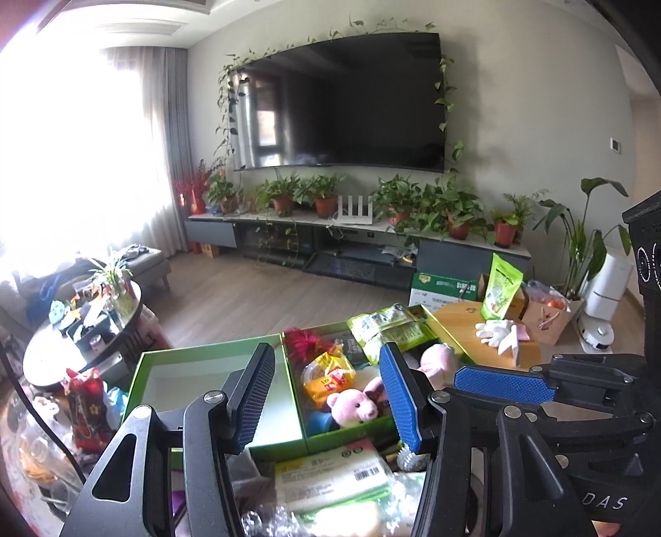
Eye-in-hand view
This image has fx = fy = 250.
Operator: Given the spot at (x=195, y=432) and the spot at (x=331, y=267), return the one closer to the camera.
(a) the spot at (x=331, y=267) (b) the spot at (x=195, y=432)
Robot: b
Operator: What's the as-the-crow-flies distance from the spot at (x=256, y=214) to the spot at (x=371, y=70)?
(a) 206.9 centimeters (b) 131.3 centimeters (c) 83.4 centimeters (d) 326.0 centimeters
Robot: b
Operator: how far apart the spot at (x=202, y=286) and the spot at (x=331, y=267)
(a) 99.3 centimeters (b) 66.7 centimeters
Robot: a
